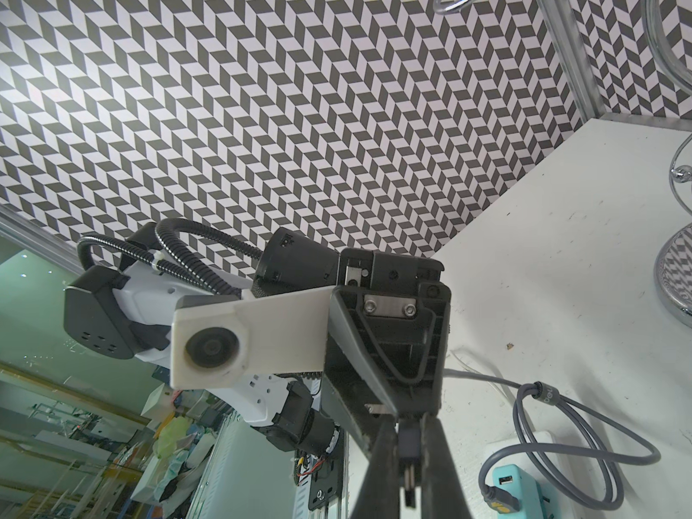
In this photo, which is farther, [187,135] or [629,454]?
[187,135]

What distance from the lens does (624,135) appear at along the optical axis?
0.445 meters

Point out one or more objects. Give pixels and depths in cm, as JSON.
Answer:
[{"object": "plug", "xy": [407, 445], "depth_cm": 7.9}]

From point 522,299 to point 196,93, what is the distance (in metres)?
0.639

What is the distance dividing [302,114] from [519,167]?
0.477 meters

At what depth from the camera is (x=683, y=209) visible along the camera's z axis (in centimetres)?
30.0

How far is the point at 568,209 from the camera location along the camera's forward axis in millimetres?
434

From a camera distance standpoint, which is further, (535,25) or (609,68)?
(535,25)

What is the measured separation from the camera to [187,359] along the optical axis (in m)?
0.146

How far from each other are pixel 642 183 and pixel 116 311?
0.661 m

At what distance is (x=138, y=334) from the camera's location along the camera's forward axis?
12.90 inches

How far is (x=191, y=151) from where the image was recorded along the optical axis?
2.028 feet

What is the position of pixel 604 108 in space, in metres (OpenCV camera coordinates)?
(0.483, -0.265, 0.483)

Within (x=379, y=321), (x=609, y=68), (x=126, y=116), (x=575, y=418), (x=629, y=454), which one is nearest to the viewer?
(x=379, y=321)

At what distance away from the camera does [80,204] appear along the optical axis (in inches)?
26.23

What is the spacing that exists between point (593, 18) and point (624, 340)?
47.9 cm

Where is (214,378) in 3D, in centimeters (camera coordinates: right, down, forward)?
(-6.2, 5.4, 15.0)

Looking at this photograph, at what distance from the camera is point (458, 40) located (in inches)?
20.40
